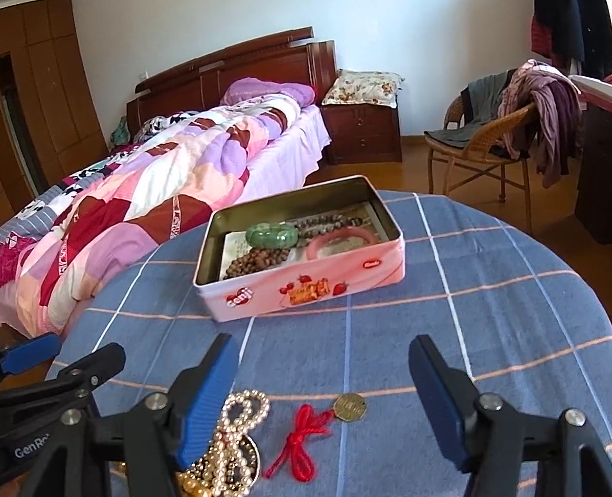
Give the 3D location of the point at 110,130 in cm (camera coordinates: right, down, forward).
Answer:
(-226.0, -137.4, 291.3)

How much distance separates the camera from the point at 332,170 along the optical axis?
2.174 m

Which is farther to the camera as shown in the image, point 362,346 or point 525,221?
point 525,221

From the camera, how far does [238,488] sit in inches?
5.84

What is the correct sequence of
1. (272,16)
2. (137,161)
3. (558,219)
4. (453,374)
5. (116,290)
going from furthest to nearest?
(272,16) → (558,219) → (137,161) → (116,290) → (453,374)

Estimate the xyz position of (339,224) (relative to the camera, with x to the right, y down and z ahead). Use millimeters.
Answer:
(38, -28, 354)

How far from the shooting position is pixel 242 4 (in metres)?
1.960

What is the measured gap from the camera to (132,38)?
2252 mm

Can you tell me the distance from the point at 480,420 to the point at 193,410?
0.076 meters

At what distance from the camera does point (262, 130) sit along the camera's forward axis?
131.9cm

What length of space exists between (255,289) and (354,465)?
169 millimetres

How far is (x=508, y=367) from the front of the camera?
182mm

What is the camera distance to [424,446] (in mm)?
158

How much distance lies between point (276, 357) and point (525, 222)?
1.491 metres

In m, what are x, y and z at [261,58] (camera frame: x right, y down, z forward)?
(-0.359, -1.471, 2.087)

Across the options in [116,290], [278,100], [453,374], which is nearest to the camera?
[453,374]

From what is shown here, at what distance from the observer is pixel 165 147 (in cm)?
126.7

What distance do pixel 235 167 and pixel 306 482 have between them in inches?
37.49

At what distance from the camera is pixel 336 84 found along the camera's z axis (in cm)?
200.2

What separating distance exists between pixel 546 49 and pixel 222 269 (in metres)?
2.344

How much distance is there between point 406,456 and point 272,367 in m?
0.126

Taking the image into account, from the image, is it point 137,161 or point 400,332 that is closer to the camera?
point 400,332
